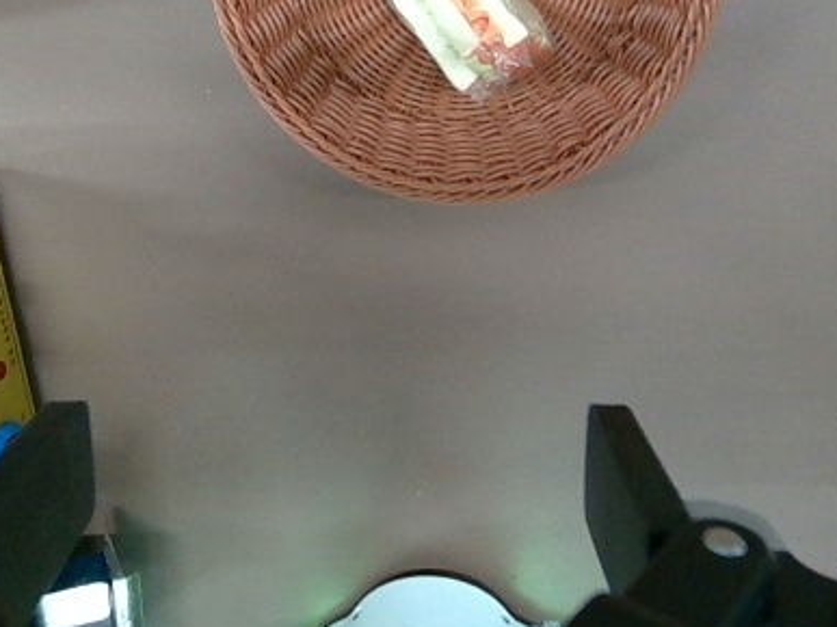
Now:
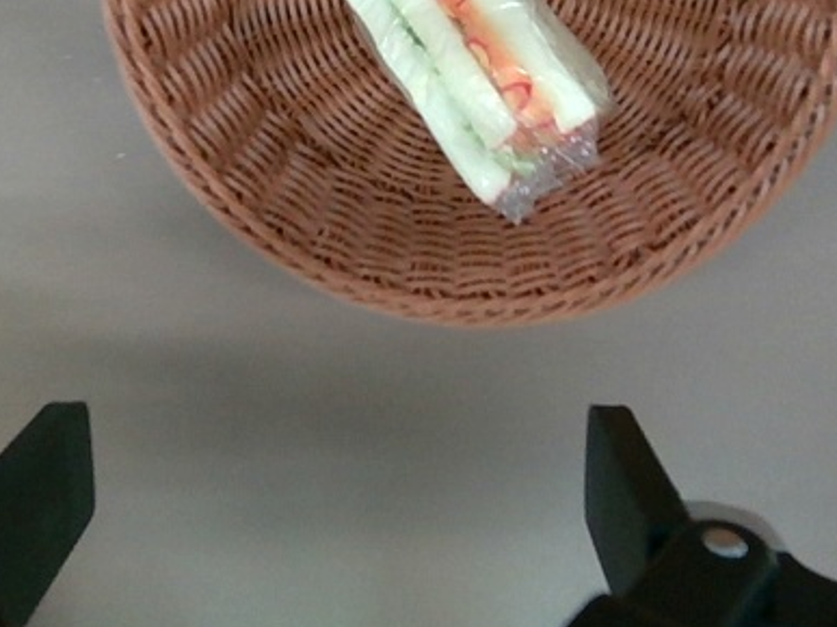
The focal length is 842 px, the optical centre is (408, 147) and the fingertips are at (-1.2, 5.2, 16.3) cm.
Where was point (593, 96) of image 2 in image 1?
[531, 28]
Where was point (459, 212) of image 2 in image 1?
[450, 128]
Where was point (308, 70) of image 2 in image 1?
[344, 26]
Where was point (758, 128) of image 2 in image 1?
[652, 60]
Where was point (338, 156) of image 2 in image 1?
[365, 88]
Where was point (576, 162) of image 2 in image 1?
[517, 64]
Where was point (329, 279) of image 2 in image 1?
[359, 170]
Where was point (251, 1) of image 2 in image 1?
out of view
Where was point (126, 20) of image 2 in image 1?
out of view
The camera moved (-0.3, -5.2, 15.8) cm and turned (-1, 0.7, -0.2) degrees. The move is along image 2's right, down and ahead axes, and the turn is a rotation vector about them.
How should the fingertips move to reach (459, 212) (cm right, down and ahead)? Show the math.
Match in image 1: (450, 128)
Lens distortion: small
With the camera's turn undone = (450, 128) rotated by (1, -0.7, 0.2) degrees = (440, 113)
Disparity in y = 113 − 212 = -99 px
Pixels from centre = 113 − 147 = -34 px
Depth = (focal length × move down − pixels from centre × move ahead) ÷ disparity = (842 × (-5.2) − (-34) × 15.8) ÷ (-99) = (-4378.4 − (-537.2)) ÷ (-99) = -3841.2 ÷ (-99) = 38.8 cm
Right of the camera = (x − centre x) × depth ÷ focal length = (459 − 408) × 38.8 ÷ 842 = 2.4 cm
Down from the camera = (y − centre y) × depth ÷ focal length = (212 − 147) × 38.8 ÷ 842 = 3.0 cm
From the fingertips = (right, down, depth) − fingertips = (2.4, 3.0, 38.8) − (-1.2, 5.2, 16.3) = (3.6, -2.2, 22.5) cm
Is that point where the fingertips would close? no
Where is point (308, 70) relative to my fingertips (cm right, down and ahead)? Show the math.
Match in image 1: (344, 26)
Lens distortion: small
With the camera's turn undone = (344, 26) rotated by (1, -0.7, 0.2) degrees = (334, 11)
Disparity in y = 11 − 70 = -59 px
Pixels from centre = 11 − 147 = -136 px
Depth = (focal length × move down − pixels from centre × move ahead) ÷ disparity = (842 × (-5.2) − (-136) × 15.8) ÷ (-59) = (-4378.4 − (-2148.8)) ÷ (-59) = -2229.6 ÷ (-59) = 37.8 cm
Right of the camera = (x − centre x) × depth ÷ focal length = (308 − 408) × 37.8 ÷ 842 = -4.5 cm
Down from the camera = (y − centre y) × depth ÷ focal length = (70 − 147) × 37.8 ÷ 842 = -3.5 cm
From the fingertips = (right, down, depth) − fingertips = (-4.5, -3.5, 37.8) − (-1.2, 5.2, 16.3) = (-3.3, -8.7, 21.5) cm
Is that point where the fingertips would close? no
